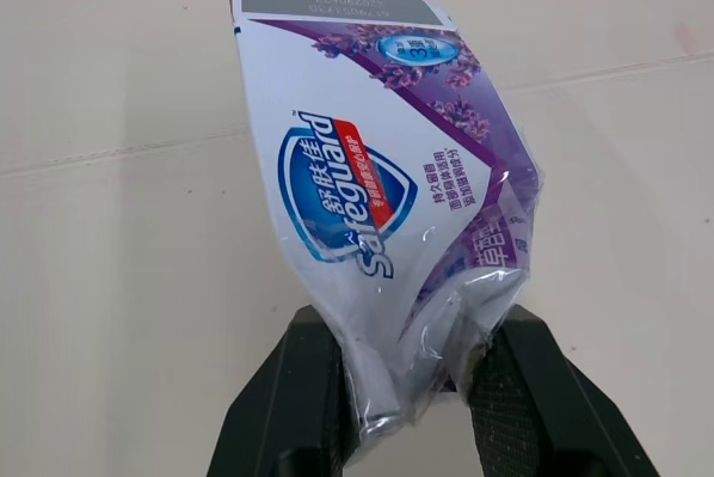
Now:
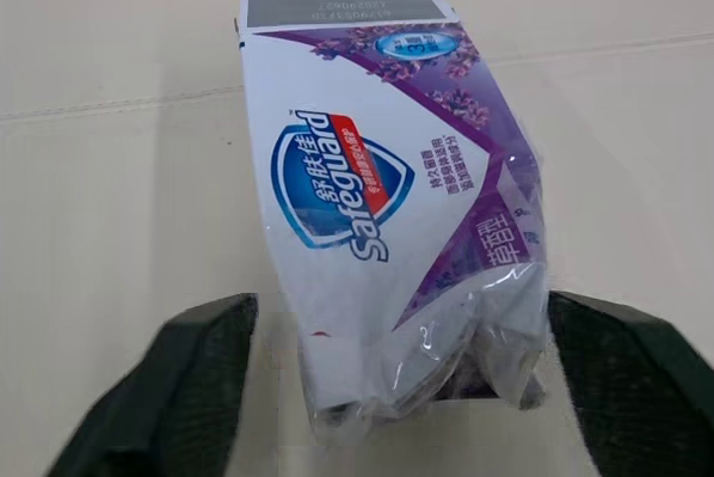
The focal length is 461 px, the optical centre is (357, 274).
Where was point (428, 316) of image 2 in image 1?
moved
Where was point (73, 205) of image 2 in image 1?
[45, 260]
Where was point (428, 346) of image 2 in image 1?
moved
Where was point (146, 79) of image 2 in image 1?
[112, 132]
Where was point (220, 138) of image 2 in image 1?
[181, 188]
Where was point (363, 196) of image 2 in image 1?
moved
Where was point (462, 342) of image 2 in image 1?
moved
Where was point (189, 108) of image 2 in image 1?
[152, 159]
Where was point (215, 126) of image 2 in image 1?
[177, 177]
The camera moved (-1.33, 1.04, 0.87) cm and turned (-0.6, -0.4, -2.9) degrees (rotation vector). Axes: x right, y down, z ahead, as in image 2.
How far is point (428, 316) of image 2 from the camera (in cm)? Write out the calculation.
Same point in image 1: it moved, so can't triangulate
Depth ≈ 8.5 cm
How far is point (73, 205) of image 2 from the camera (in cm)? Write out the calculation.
Same point in image 1: (45, 260)
Lens distortion: too large to triangulate
Depth ≈ 14.1 cm
